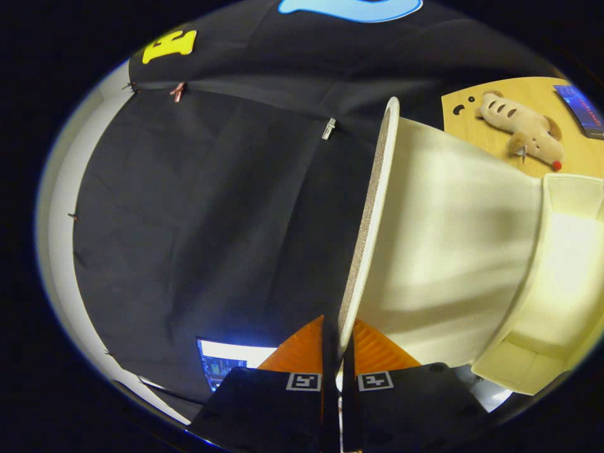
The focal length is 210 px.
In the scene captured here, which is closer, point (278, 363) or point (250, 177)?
point (278, 363)

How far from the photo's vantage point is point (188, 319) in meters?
0.727

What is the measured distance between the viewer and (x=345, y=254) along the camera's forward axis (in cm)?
79.2

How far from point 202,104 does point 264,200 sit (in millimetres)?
625

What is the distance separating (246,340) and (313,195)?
768 mm

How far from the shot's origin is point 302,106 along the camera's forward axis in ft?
2.360

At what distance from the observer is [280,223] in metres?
0.769

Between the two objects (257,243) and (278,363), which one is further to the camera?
(257,243)

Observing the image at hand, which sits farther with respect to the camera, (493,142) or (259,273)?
(259,273)

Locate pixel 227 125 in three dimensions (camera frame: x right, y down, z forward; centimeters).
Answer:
(-32.7, -47.3, 72.2)

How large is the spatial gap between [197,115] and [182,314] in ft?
3.216

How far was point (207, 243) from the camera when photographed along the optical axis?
742 mm

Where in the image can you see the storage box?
(566, 283)

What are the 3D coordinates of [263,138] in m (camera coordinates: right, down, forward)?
(-0.166, -0.398, 0.743)

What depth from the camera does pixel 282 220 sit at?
0.769 metres

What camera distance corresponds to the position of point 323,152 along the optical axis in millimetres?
770

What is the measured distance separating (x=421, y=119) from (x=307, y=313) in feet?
3.417

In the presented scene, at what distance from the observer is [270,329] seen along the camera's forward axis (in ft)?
2.555

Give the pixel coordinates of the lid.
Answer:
[371, 207]
